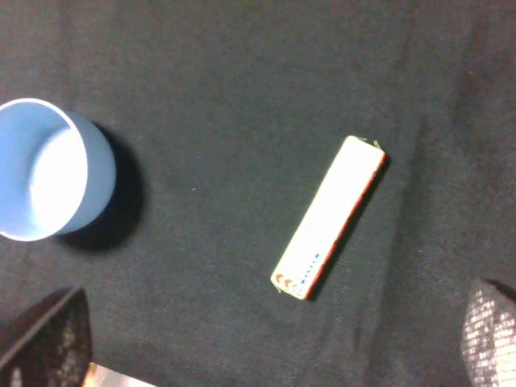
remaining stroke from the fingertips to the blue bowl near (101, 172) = 27.8 cm
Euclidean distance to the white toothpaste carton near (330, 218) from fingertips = 24.9 cm
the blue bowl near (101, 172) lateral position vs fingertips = left: 12.2 cm
